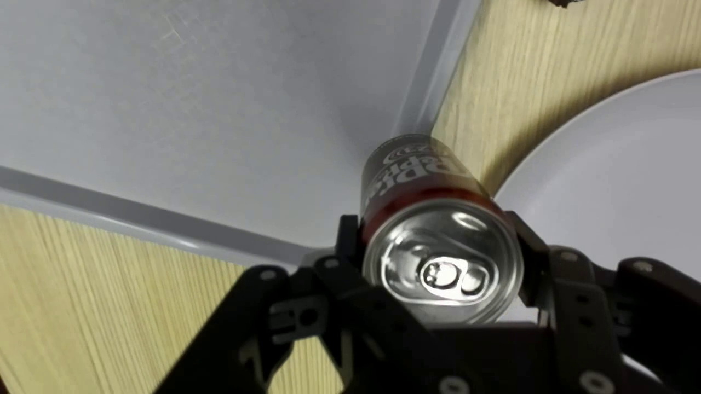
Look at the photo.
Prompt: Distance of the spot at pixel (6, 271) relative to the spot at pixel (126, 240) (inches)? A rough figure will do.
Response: Around 4 inches.

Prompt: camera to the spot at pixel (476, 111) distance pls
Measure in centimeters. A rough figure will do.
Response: Around 26 centimeters.

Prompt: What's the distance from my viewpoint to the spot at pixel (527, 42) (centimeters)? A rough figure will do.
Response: Around 24 centimeters.

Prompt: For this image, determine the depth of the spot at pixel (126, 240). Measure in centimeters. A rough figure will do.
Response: Around 31 centimeters.

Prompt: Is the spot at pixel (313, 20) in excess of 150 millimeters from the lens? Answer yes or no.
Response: Yes.

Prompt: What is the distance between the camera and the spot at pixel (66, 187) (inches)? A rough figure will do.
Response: Around 11 inches.

